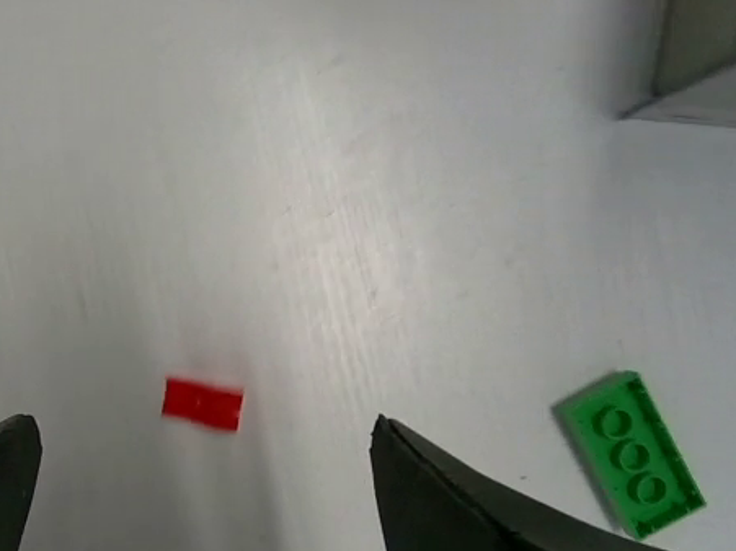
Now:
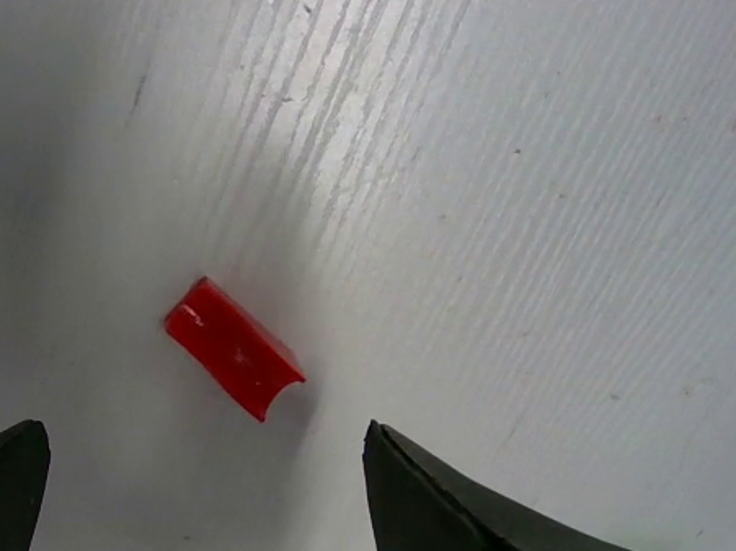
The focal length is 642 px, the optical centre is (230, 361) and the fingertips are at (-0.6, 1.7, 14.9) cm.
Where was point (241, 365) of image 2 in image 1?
[201, 405]
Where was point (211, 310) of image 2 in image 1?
[178, 388]
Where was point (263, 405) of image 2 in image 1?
[232, 422]
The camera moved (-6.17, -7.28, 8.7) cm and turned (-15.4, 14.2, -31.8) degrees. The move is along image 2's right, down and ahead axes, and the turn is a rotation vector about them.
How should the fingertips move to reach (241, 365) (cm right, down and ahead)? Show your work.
Match in image 1: (201, 405)
Lens distortion: small
With the camera's turn undone = (201, 405) rotated by (15.4, -14.2, 31.8) degrees = (70, 168)
Shift in y = 168 − 365 = -197 px
Pixels from centre = 168 − 361 = -193 px
Depth = (focal length × move down − pixels from centre × move ahead) / shift = (642 × (-7.28) − (-193) × 8.7) / (-197) = (-4673.76 − (-1679.1)) / (-197) = -2994.66 / (-197) = 15.2 cm
Right of the camera = (x − centre x) × depth / focal length = (241 − 230) × 15.2 / 642 = 0.3 cm
Down from the camera = (y − centre y) × depth / focal length = (365 − 361) × 15.2 / 642 = 0.1 cm
From the fingertips = (right, down, depth) − fingertips = (0.3, 0.1, 15.2) − (-0.6, 1.7, 14.9) = (0.9, -1.6, 0.3) cm
Between the fingers? maybe
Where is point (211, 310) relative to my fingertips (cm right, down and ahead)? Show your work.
Match in image 1: (178, 388)
Lens distortion: small
With the camera's turn undone = (178, 388) rotated by (15.4, -14.2, 31.8) degrees = (57, 137)
Shift in y = 137 − 310 = -173 px
Pixels from centre = 137 − 361 = -224 px
Depth = (focal length × move down − pixels from centre × move ahead) / shift = (642 × (-7.28) − (-224) × 8.7) / (-173) = (-4673.76 − (-1948.8)) / (-173) = -2724.96 / (-173) = 15.8 cm
Right of the camera = (x − centre x) × depth / focal length = (211 − 230) × 15.8 / 642 = -0.5 cm
Down from the camera = (y − centre y) × depth / focal length = (310 − 361) × 15.8 / 642 = -1.3 cm
From the fingertips = (right, down, depth) − fingertips = (-0.5, -1.3, 15.8) − (-0.6, 1.7, 14.9) = (0.1, -3.0, 0.9) cm
Between the fingers? no
